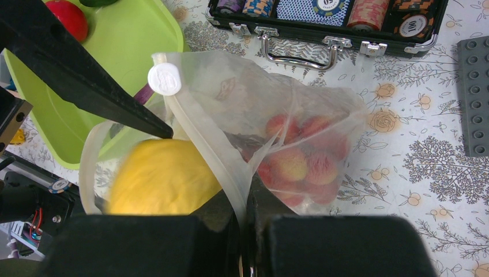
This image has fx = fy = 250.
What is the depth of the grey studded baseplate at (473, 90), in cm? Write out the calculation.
True size ≈ 12.5 cm
Edges: (473, 38), (473, 156)
Size in pixels = 156 - 38 = 118 px
Distance = focal length × true size / size in pixels = 250 × 12.5 / 118 = 26.5 cm
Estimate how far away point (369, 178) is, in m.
0.304
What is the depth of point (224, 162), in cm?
11.1
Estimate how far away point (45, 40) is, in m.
0.109
